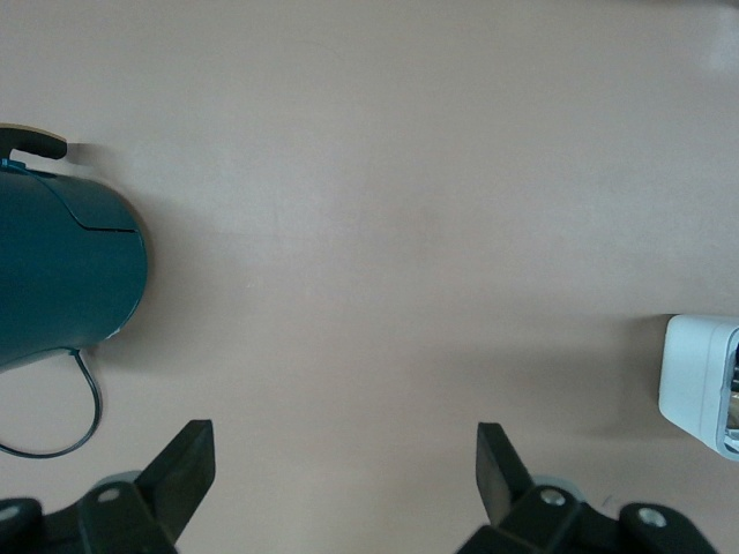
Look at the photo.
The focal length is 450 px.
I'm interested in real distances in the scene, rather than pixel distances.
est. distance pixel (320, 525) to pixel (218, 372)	26.0 centimetres
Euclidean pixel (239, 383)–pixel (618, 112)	61.8 centimetres
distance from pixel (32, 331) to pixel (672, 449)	77.6 centimetres
